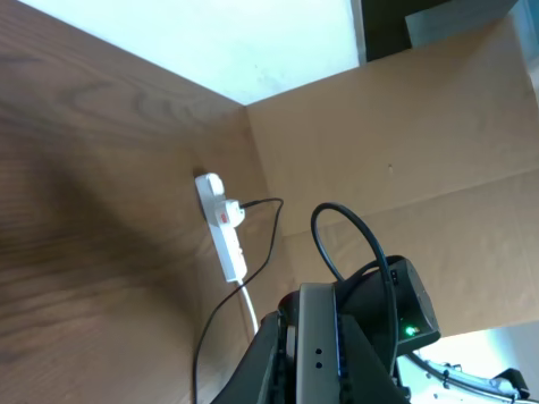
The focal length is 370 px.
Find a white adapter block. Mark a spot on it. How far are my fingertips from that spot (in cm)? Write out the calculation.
Where the fingertips would meet: pixel (319, 335), depth ≈ 9.5 cm
White adapter block: pixel (222, 210), depth ≈ 68.0 cm
Forward = object depth − fingertip depth = 68.0 − 9.5 = 58.5 cm
Right of the fingertips ≈ -18.3 cm
Down from the fingertips ≈ -2.3 cm
Total distance = √(forward² + right² + down²) = √(58.5² + (-18.3)² + (-2.3)²) = 61.3 cm
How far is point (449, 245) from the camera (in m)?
1.046
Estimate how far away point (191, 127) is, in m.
0.733
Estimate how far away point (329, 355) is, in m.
0.079
